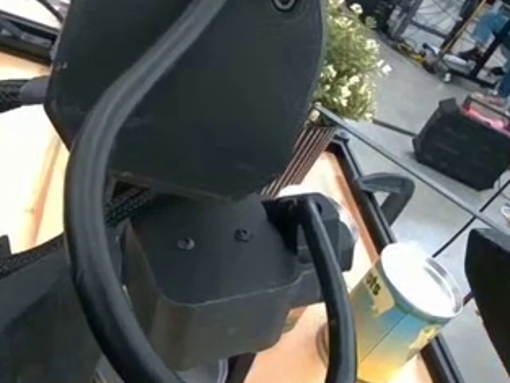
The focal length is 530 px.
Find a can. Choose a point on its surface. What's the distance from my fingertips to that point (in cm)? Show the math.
Where the fingertips would meet: at (303, 246), depth ≈ 10.9 cm
Can: at (406, 297), depth ≈ 36.1 cm
Forward = object depth - fingertip depth = 36.1 - 10.9 = 25.2 cm
Right of the fingertips ≈ 9.5 cm
Down from the fingertips ≈ 7.8 cm
Straight-line distance = √(forward² + right² + down²) = √(25.2² + 9.5² + 7.8²) = 28.0 cm
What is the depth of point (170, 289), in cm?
15.2
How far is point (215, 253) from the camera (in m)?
0.166
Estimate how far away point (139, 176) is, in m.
0.116
